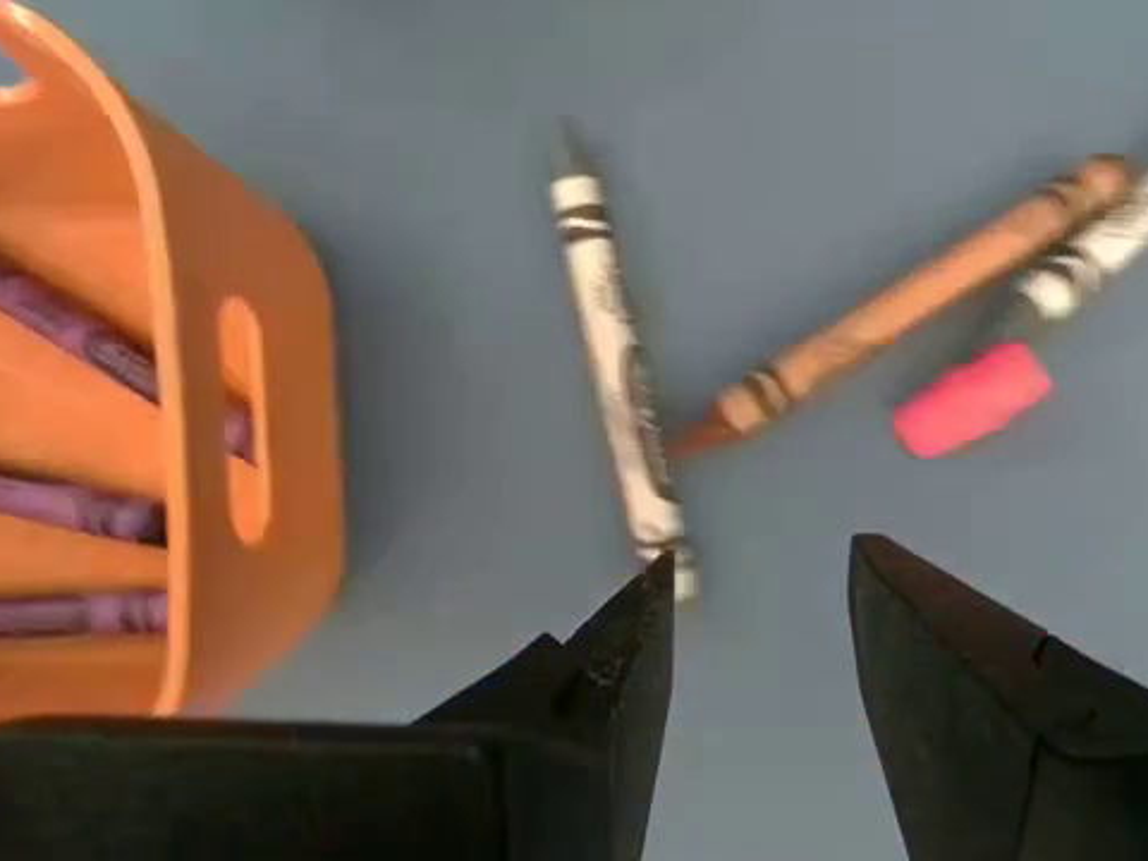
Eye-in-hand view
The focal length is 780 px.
If you read the photo like a line of English text, does the pink stub come after or before the middle?

after

If a strip of tape covers one side edge of the picture far enough to hide the pink stub but not the white crayon at (x=613, y=359), which edge is it on: left or right?

right

From the camera's angle, does the brown crayon at (x=905, y=302) head right if it's pushed away from the white crayon at (x=613, y=359)?

yes

If this photo were flipped top to bottom, which half would the part of the orange bin at (x=127, y=431) appear in, left or right?

left

